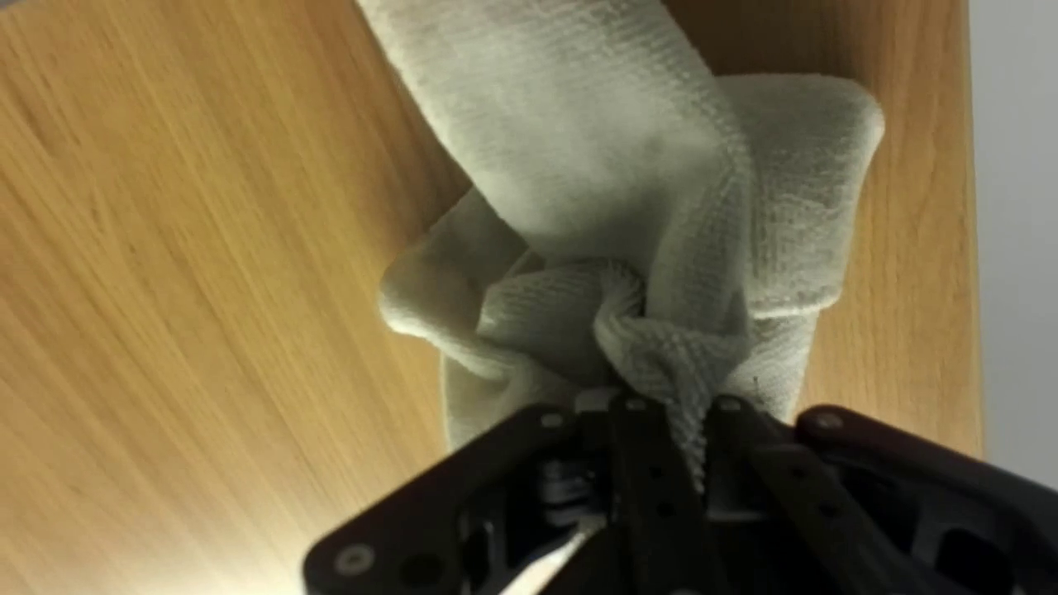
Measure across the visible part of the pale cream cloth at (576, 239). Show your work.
True size ≈ 11.5 cm
Edge pixels: (426, 239), (850, 239)
Size in pixels = 850 − 426 = 424 px
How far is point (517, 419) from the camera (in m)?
0.120
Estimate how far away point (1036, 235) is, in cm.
17.8
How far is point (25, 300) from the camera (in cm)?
22.0
